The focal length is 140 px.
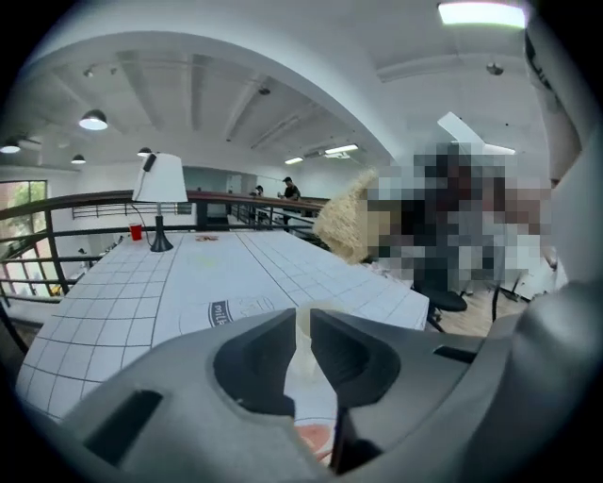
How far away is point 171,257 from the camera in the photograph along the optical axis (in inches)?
16.08

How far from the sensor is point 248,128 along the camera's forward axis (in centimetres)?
384.4

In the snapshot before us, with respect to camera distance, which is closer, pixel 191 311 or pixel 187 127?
pixel 191 311

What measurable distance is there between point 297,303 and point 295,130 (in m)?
4.885

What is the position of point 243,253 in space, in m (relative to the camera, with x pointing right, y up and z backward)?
(-0.244, -0.056, -0.569)

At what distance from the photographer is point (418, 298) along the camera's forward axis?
39.4 cm

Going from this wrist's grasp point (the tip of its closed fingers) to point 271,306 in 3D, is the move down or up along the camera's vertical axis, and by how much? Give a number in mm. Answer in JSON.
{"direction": "down", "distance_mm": 100}

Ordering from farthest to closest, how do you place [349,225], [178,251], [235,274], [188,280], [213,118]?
[213,118] → [178,251] → [235,274] → [188,280] → [349,225]

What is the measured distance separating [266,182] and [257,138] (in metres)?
1.909

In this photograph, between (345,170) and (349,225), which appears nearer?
(349,225)

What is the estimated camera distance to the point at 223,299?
0.294 meters

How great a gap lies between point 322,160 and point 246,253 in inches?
215.97

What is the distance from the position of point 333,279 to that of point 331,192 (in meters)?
5.100

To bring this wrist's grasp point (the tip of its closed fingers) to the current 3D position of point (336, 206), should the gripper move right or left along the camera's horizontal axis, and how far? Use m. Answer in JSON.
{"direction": "right", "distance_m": 0.029}

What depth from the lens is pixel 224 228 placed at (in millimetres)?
941

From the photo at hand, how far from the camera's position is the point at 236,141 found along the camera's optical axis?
15.223ft

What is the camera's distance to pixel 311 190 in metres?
5.625

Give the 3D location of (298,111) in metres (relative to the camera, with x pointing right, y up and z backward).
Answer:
(-0.096, 3.195, -2.851)

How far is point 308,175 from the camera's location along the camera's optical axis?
5.816 m

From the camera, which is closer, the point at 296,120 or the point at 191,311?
the point at 191,311

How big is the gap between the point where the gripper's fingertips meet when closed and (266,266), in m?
0.408

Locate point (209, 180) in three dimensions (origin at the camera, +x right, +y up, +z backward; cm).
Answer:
(-365.0, 234.2, -483.0)

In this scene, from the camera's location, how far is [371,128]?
1.501 metres

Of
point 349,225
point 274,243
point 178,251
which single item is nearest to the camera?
point 349,225

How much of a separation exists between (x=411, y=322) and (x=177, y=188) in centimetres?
85.7

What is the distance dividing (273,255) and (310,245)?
27.9cm

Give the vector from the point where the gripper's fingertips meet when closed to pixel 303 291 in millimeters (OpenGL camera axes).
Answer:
(-3, -91, -272)
